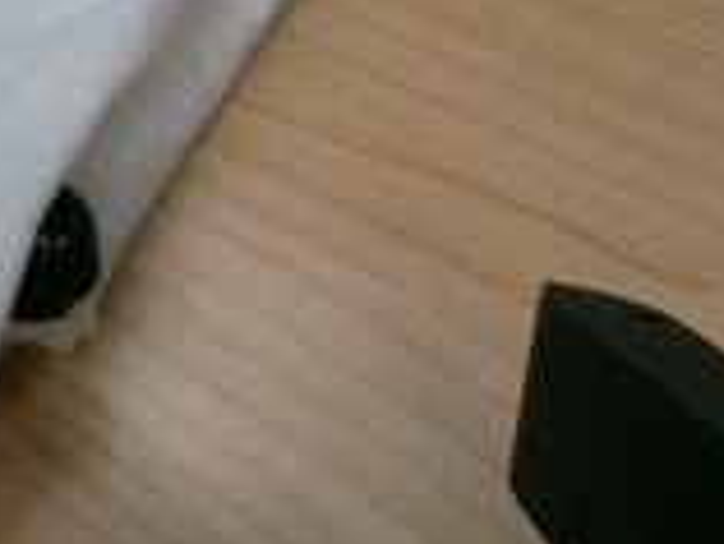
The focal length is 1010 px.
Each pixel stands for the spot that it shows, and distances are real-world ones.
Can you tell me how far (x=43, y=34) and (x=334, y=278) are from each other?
0.054m

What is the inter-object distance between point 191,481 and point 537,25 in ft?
0.340

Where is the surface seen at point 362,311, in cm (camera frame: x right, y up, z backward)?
(-0.1, -0.6, -14.6)

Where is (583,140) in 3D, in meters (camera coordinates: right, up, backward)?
(0.033, 0.020, -0.170)

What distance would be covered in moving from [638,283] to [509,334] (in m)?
0.021

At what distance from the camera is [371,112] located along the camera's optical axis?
0.553ft

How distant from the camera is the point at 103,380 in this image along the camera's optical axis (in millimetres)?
133

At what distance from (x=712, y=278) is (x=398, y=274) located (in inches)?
1.74

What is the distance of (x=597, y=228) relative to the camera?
160mm

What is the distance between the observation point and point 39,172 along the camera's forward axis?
0.115 metres

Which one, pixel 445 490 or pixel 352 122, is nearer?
pixel 445 490

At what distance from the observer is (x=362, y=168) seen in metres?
0.161

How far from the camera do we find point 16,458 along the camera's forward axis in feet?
0.409

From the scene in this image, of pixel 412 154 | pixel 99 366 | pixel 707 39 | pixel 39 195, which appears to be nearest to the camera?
pixel 39 195

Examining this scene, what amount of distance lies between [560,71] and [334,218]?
0.050 m

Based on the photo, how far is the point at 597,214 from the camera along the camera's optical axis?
16.2 cm

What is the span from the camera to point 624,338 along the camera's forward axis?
9.1cm

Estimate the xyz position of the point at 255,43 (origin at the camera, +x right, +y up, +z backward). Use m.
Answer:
(-0.018, 0.038, -0.170)

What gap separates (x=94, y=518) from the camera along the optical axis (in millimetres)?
122

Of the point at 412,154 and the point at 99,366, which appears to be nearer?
the point at 99,366

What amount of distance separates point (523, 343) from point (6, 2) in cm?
8.8

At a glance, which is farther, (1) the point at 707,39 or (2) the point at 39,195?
(1) the point at 707,39

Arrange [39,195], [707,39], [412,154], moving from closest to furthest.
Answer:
[39,195] < [412,154] < [707,39]
